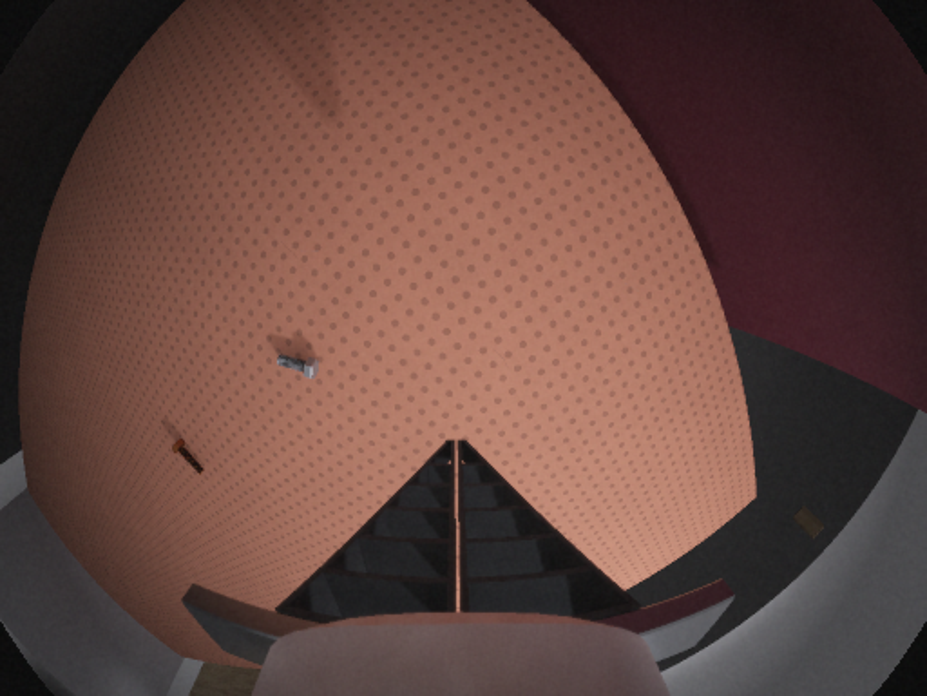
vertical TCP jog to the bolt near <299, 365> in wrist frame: up 1.1 centimeters
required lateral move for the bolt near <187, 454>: left
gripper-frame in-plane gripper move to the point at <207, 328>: left 18.0 centimeters, up 3.4 centimeters
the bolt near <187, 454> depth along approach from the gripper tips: 8.1 centimeters
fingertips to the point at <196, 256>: 21.9 centimeters
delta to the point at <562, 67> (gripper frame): right 6.6 centimeters, up 19.9 centimeters, forward 7.6 centimeters
